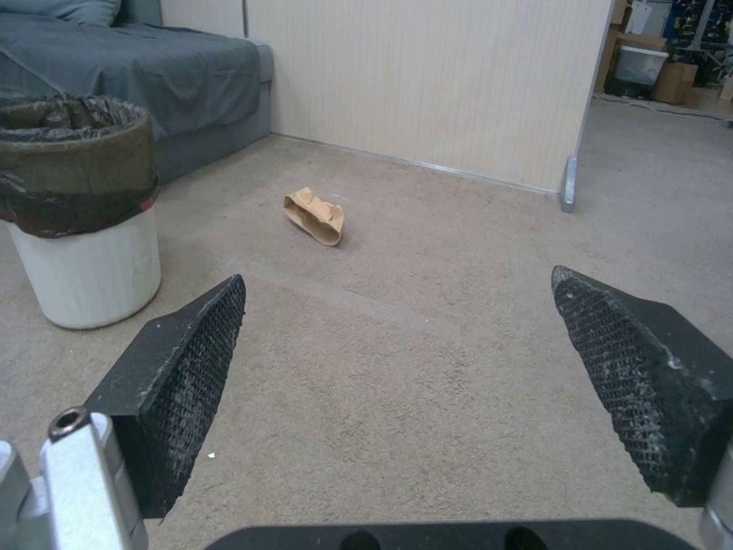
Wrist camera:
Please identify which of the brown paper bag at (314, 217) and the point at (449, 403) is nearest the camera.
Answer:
the point at (449, 403)
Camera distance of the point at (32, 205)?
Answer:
53.7 cm
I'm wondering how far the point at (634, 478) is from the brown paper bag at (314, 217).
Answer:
75.0 cm
